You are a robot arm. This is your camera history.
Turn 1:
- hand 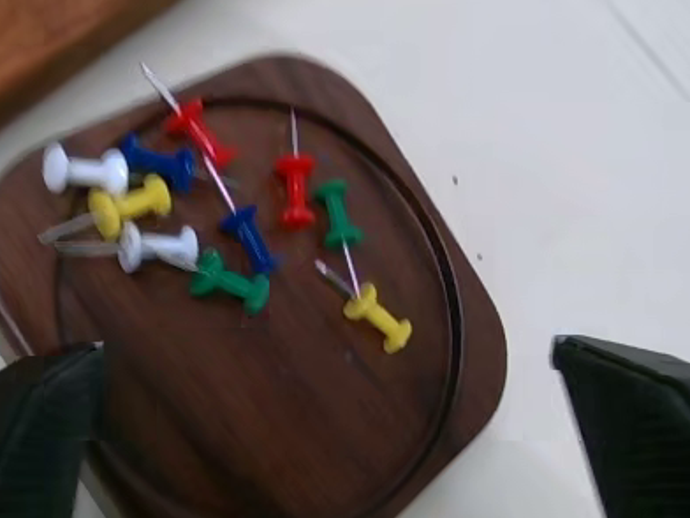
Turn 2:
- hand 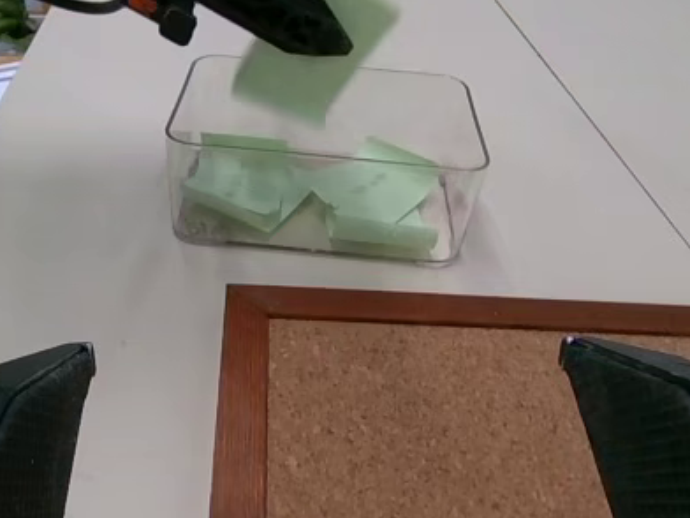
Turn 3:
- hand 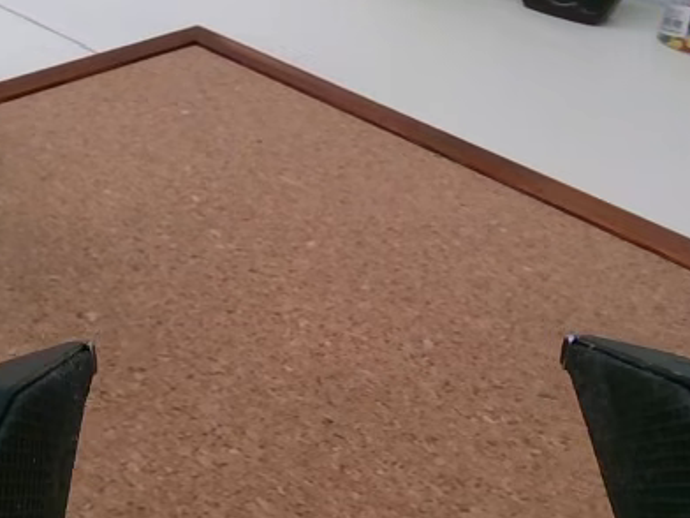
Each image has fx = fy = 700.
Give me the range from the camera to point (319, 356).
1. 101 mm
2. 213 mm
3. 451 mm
2. 213 mm
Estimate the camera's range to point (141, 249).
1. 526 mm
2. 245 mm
2. 245 mm
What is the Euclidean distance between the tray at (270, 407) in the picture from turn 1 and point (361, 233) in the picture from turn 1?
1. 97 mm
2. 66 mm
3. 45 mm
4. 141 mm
3. 45 mm
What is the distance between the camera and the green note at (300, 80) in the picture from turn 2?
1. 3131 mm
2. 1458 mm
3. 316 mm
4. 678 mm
3. 316 mm
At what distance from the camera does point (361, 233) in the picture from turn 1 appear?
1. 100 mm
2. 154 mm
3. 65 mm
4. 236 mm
2. 154 mm
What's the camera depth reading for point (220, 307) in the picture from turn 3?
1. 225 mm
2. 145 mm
1. 225 mm
